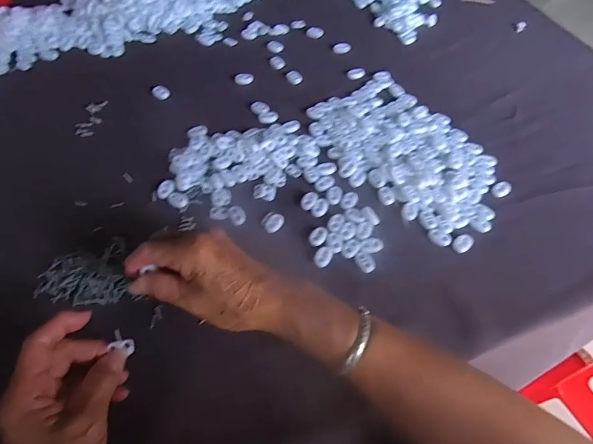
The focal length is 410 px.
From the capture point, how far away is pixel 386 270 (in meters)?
0.413

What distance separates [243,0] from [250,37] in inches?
4.30

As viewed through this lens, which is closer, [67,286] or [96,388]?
[96,388]

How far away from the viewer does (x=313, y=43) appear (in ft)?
2.060

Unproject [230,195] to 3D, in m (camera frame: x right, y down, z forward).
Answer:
(-0.072, -0.029, 0.440)

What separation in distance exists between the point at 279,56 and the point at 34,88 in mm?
338

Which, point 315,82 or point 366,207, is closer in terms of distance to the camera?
point 366,207

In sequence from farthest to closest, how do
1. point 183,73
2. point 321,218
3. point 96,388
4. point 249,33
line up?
point 249,33
point 183,73
point 321,218
point 96,388

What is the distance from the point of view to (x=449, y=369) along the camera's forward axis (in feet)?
0.965

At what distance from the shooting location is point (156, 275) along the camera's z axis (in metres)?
0.314

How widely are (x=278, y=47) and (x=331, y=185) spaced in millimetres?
273

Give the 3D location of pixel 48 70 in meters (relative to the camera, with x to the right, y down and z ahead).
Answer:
(-0.344, -0.211, 0.543)

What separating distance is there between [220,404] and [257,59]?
1.493 ft

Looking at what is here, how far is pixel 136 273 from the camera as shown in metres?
0.323

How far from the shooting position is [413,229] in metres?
0.442

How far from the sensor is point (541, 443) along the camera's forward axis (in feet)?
0.874

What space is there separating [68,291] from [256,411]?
0.211 metres

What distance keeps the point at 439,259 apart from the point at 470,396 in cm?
16.7

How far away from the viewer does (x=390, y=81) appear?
1.903 feet

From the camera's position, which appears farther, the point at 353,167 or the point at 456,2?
the point at 456,2

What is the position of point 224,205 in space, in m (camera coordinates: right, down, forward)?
(-0.078, -0.018, 0.432)

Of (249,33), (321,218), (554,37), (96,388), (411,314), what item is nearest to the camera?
(96,388)

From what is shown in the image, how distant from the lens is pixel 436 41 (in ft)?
2.244
